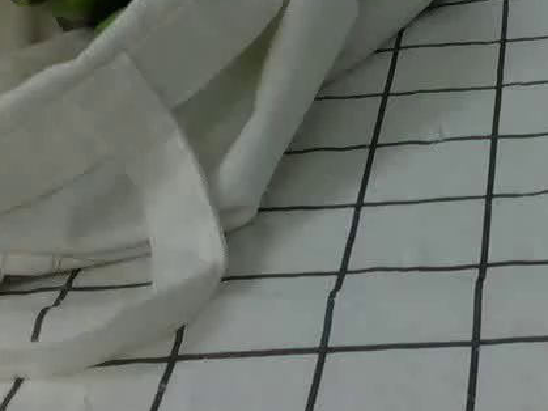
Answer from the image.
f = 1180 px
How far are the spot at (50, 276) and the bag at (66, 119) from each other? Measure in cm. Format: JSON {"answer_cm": 6.1}
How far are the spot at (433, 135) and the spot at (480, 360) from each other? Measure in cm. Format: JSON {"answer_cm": 12.5}
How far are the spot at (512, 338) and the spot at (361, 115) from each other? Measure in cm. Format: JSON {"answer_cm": 14.2}
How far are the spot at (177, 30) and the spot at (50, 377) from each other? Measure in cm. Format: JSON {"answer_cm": 11.5}
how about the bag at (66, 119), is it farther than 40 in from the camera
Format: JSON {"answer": false}
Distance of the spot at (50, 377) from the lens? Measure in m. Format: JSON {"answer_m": 0.369}
